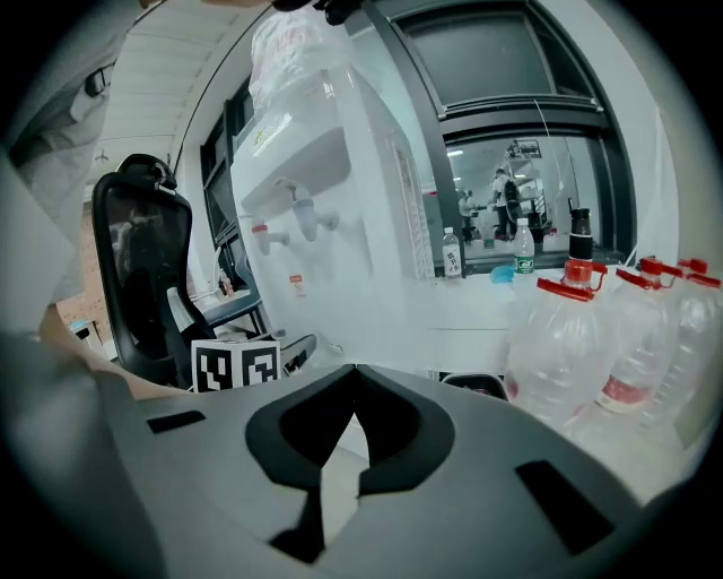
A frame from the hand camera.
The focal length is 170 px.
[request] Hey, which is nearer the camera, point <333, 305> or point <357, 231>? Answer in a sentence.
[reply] In the depth comparison of point <333, 305> and point <357, 231>, the closer one is point <357, 231>.
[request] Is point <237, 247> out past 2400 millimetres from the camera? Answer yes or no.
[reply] no
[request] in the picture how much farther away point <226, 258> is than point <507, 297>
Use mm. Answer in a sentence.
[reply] From the camera, point <226, 258> is more distant than point <507, 297> by 1417 millimetres.
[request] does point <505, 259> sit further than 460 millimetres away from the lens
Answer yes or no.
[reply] yes
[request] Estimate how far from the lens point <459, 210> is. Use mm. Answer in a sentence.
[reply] Point <459, 210> lies at roughly 599 millimetres from the camera.
